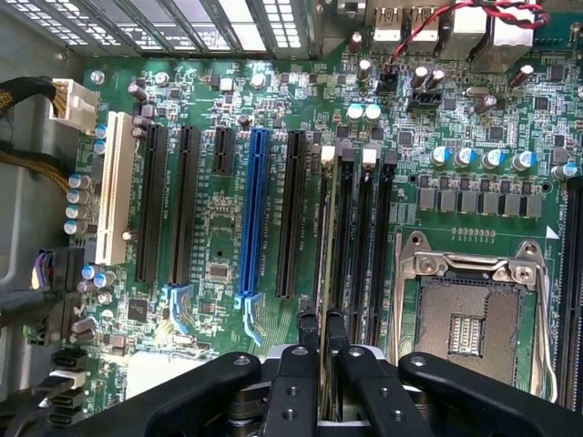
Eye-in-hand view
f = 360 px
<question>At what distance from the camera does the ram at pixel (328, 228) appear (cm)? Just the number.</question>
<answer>19.2</answer>
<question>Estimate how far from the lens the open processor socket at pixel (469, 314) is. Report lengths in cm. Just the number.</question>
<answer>18.3</answer>
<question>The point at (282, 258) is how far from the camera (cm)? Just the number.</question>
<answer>19.5</answer>
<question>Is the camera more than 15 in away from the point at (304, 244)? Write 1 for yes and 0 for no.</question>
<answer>0</answer>
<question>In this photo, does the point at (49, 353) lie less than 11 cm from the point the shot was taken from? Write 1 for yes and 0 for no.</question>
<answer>0</answer>
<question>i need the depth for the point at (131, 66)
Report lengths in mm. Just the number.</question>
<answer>213</answer>
